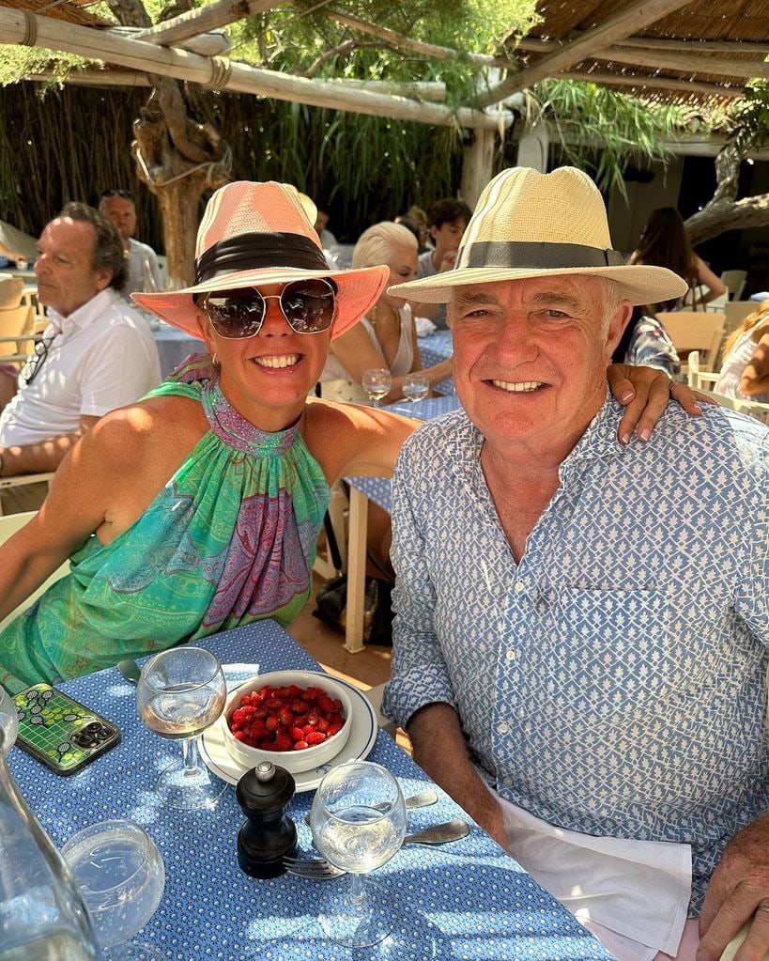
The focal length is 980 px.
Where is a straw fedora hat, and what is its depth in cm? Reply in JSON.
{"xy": [543, 240], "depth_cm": 100.6}
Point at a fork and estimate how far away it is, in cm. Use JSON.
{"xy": [418, 837], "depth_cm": 84.0}
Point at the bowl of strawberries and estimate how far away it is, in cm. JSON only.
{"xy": [287, 720], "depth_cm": 92.9}
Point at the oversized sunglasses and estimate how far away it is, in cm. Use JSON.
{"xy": [253, 308], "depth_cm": 114.5}
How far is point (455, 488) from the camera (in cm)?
111.8
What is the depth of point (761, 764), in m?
1.052
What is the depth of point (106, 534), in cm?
122.5
